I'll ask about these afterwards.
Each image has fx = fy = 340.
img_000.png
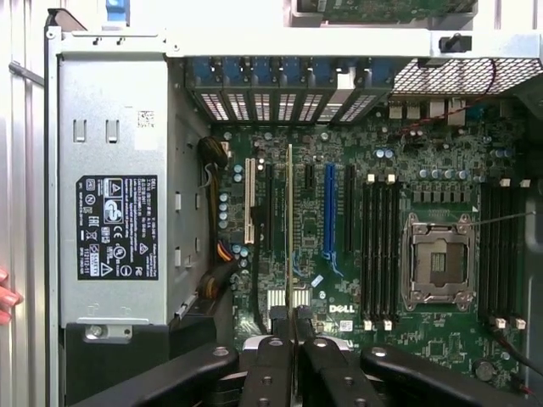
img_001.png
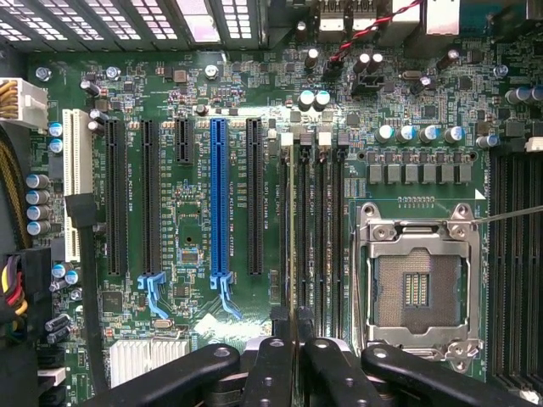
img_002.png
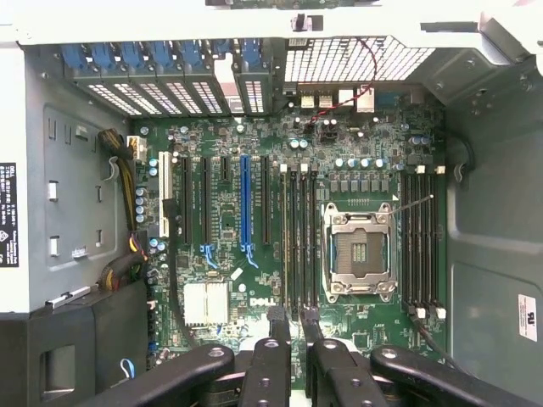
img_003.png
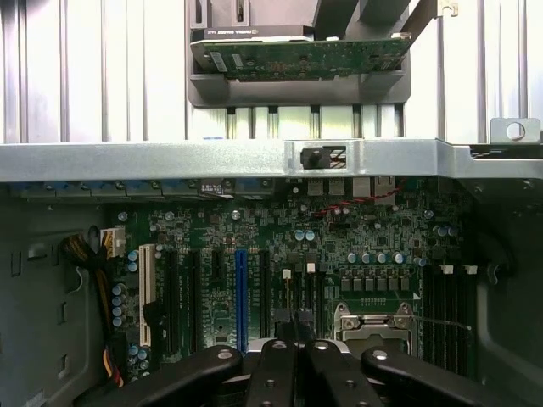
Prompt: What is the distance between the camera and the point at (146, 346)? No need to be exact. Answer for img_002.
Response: 32 cm.

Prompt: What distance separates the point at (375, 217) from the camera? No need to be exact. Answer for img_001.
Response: It's roughly 20 cm from the lens.

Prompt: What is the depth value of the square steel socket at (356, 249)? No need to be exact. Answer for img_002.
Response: Roughly 34 cm from the viewpoint.

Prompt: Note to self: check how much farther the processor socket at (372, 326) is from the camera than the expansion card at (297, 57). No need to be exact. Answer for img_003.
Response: 4 cm.

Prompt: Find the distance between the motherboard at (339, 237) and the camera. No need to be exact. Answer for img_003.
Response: Roughly 30 cm.

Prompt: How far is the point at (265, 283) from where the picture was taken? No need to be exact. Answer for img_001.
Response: Estimated at 20 cm.

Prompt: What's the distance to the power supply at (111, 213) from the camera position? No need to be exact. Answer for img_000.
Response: The power supply at (111, 213) sits about 20 cm away.

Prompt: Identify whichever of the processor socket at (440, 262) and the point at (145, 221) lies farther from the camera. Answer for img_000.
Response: Probably the processor socket at (440, 262).

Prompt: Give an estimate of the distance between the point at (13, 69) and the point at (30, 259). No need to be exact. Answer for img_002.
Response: 12 cm

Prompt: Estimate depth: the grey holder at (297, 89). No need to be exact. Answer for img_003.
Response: The depth is 31 cm.

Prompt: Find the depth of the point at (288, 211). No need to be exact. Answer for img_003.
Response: 30 cm, roughly.

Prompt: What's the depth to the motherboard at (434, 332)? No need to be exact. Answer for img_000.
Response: Its depth is about 35 cm.

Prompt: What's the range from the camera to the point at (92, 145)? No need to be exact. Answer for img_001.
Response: Roughly 20 cm.

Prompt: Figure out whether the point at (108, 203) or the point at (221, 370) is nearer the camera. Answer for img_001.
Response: That would be the point at (221, 370).

